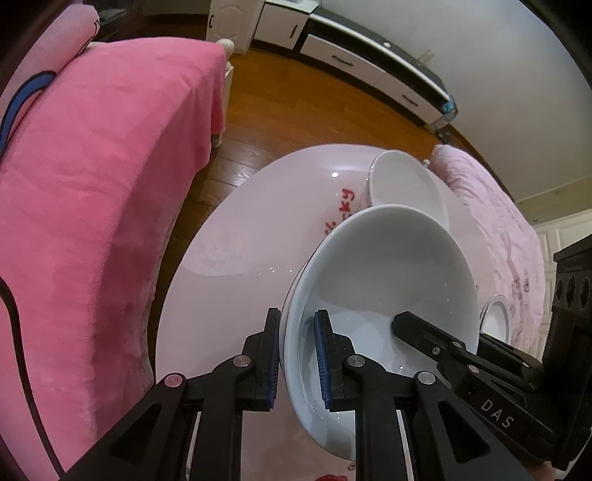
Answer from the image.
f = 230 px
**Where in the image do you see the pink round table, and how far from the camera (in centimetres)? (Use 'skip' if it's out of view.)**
(251,236), 18 centimeters

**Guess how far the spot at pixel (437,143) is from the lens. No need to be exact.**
~138 centimeters

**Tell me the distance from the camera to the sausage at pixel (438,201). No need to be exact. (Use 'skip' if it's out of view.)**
skip

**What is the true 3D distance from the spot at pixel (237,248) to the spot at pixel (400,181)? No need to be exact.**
~16 centimeters

